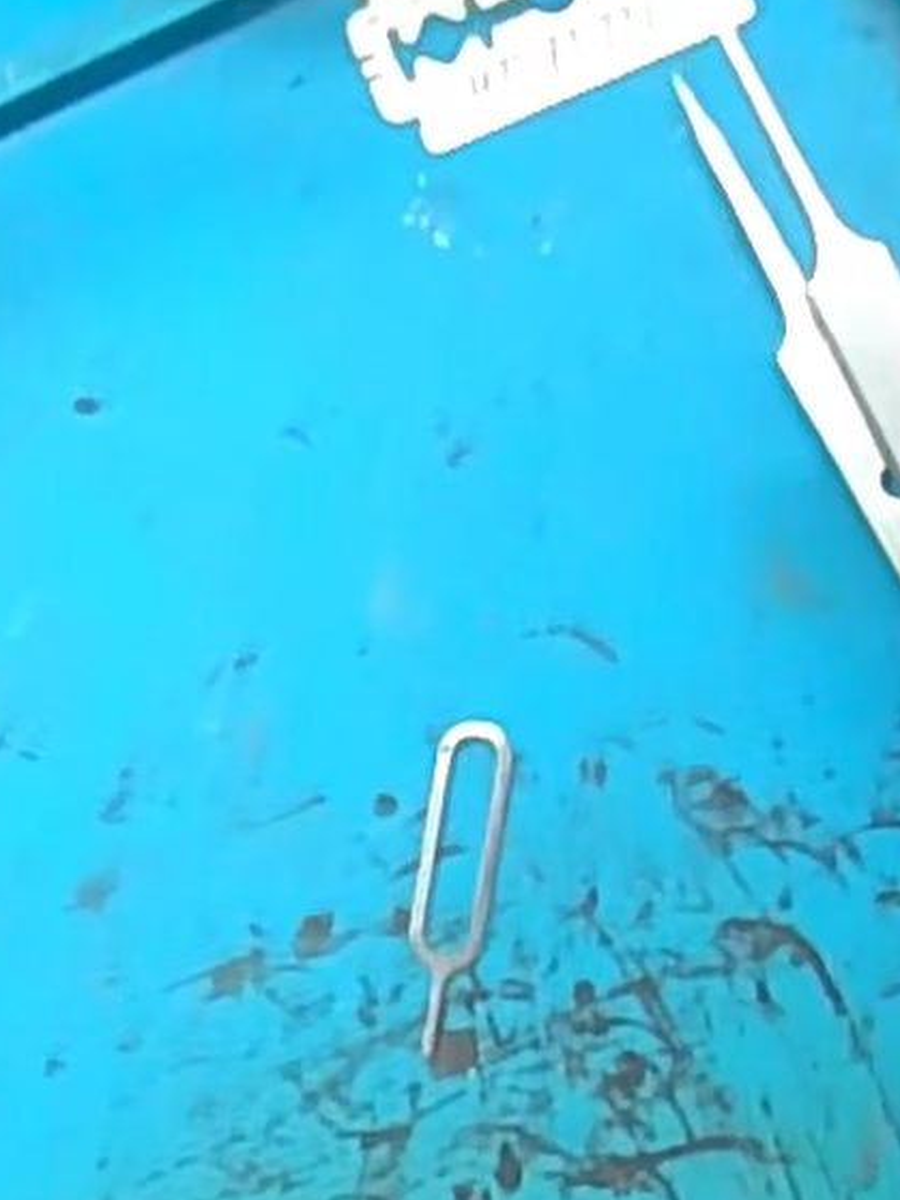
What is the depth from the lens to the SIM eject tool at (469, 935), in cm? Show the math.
Edge pixels: (484, 720), (427, 1065)
True size across the line of sight ≈ 3.5 cm
Size in the image = √((484 − 427)² + (1065 − 720)²) = 350 px
Focal length ≈ 1630 px
Depth = focal length × true size ÷ size in the image = 1630 × 3.5 ÷ 350 = 16.3 cm
